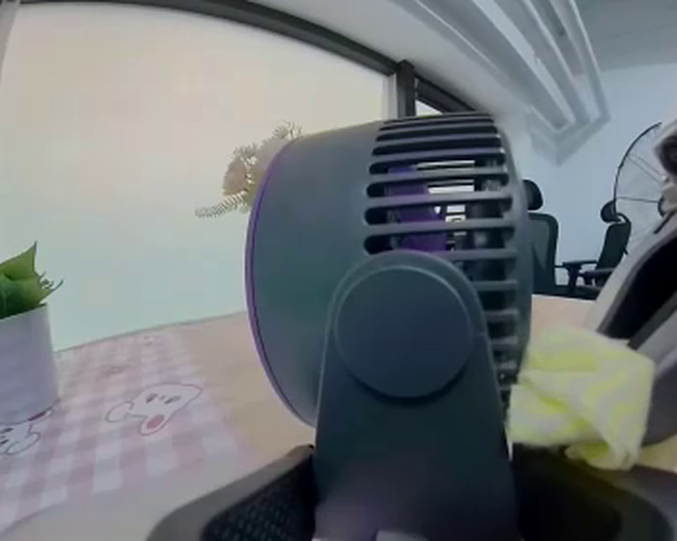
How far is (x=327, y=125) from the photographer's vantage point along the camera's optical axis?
1203 millimetres

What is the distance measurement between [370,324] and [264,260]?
0.160 feet

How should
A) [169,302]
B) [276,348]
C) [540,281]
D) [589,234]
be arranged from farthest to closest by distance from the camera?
[589,234]
[540,281]
[169,302]
[276,348]

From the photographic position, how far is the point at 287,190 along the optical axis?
0.107m

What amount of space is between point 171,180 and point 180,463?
947mm

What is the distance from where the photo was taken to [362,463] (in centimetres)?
8.3

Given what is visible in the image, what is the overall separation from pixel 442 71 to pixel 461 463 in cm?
179.6

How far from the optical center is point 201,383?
0.281m

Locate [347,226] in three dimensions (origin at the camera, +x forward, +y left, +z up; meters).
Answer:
(0.100, -0.003, 0.015)

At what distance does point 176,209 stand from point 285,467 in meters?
1.003

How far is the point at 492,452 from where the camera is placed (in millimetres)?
68

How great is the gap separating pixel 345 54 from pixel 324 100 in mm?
272

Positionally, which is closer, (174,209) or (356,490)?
(356,490)

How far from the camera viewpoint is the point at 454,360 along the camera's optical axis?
0.071 meters

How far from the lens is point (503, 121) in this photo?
1.765m

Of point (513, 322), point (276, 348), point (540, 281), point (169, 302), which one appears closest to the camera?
point (513, 322)

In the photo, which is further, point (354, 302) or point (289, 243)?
point (289, 243)

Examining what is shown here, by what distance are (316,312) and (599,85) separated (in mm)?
2571

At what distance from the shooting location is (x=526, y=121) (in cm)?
167.5

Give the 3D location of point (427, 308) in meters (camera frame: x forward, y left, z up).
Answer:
(0.074, -0.023, -0.010)

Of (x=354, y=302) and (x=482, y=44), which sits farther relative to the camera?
(x=482, y=44)

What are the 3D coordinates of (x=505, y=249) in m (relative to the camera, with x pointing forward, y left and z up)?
(0.084, -0.054, 0.008)

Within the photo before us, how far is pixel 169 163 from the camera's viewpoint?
2.932 ft
